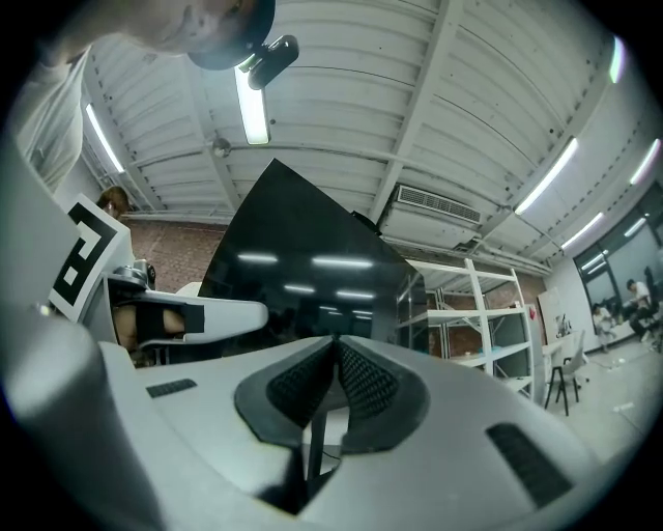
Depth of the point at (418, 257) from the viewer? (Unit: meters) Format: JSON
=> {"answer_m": 2.191}
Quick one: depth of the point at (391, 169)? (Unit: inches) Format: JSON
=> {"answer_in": 55.3}
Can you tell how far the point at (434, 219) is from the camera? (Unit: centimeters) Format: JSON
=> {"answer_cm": 174.9}
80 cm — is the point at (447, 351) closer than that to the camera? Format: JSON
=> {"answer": false}
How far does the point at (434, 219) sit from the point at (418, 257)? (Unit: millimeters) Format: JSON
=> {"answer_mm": 648}
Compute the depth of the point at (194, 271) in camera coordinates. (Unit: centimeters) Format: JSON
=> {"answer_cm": 157.4}
